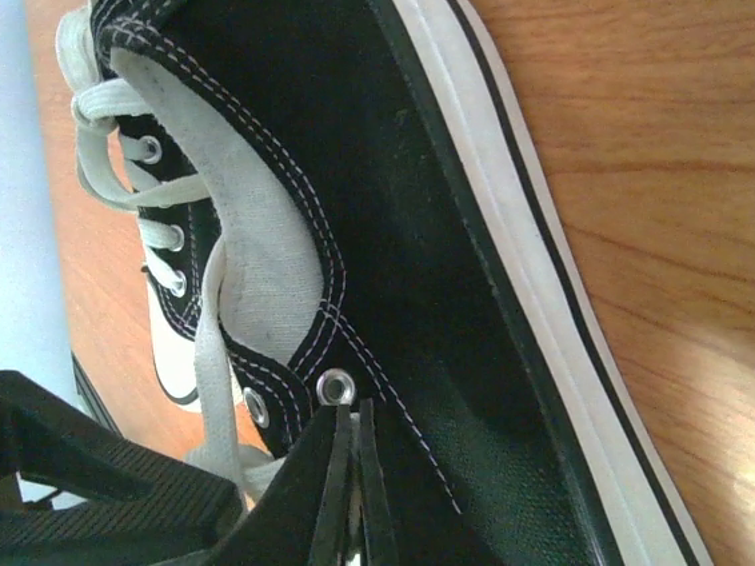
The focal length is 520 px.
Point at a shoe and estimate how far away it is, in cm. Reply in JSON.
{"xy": [391, 266], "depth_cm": 11.1}
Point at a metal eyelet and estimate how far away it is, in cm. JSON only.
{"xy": [335, 386], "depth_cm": 11.8}
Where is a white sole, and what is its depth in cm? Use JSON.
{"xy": [646, 538], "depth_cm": 9.1}
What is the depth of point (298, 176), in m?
0.121
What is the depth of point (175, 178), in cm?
18.7
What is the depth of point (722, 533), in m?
0.096
